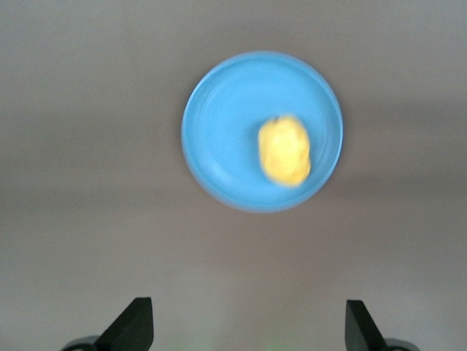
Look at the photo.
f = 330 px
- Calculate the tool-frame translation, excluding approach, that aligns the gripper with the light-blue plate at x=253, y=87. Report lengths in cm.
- left: 1.2 centimetres, then up: 15.2 centimetres
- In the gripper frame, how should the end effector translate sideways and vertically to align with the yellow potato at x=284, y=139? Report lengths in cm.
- right: 2.5 centimetres, then up: 8.9 centimetres
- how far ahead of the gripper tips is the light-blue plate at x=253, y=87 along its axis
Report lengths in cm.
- 25.5 centimetres
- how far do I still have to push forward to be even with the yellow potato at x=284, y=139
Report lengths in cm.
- 23.3 centimetres
